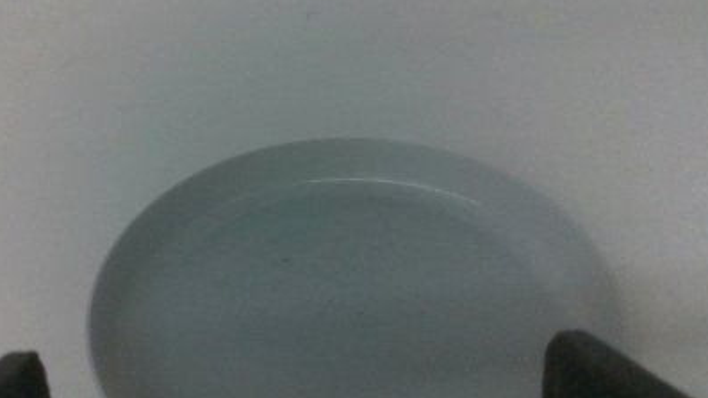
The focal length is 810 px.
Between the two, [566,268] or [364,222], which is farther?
[364,222]

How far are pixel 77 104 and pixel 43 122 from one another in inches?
0.88

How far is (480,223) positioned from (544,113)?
101mm

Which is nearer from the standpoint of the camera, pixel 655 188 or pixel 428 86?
pixel 655 188

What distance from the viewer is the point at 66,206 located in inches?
14.13

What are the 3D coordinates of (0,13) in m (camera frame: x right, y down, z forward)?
(-0.233, -0.123, 0.517)

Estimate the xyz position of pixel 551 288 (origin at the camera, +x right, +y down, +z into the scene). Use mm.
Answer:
(76, 34, 321)

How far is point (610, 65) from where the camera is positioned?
1.523ft

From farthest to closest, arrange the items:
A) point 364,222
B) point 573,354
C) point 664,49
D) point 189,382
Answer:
point 664,49 > point 364,222 > point 189,382 > point 573,354

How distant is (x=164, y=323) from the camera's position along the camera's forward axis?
30.2cm

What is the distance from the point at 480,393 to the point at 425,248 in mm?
75

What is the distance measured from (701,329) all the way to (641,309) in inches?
0.81

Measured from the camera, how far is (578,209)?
1.185 feet

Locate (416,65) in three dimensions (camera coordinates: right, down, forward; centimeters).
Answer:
(3.5, -7.6, 46.3)

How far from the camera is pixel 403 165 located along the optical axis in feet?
1.229

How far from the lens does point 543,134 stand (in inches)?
16.07

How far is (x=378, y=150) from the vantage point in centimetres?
37.3

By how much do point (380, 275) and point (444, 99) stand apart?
0.469 feet

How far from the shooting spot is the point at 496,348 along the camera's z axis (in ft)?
0.971

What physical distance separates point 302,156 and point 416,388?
128mm

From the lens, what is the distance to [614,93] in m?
0.440

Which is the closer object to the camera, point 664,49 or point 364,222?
point 364,222

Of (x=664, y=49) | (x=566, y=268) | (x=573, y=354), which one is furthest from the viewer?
(x=664, y=49)
